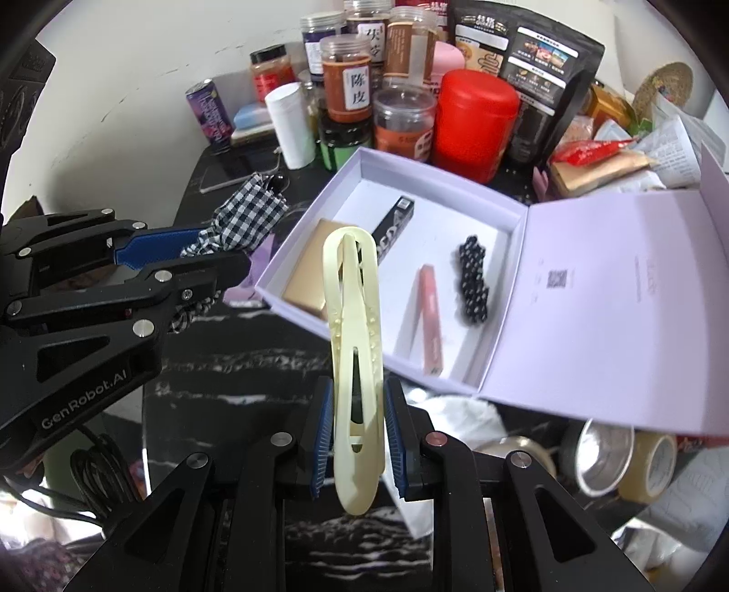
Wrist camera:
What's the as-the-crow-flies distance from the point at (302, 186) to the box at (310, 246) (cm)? 14.6cm.
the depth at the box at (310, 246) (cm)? 27.9cm.
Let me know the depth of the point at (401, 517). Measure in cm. 21.6cm.
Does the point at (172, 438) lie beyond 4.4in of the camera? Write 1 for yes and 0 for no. 1
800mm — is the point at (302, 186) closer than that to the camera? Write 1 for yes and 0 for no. 1
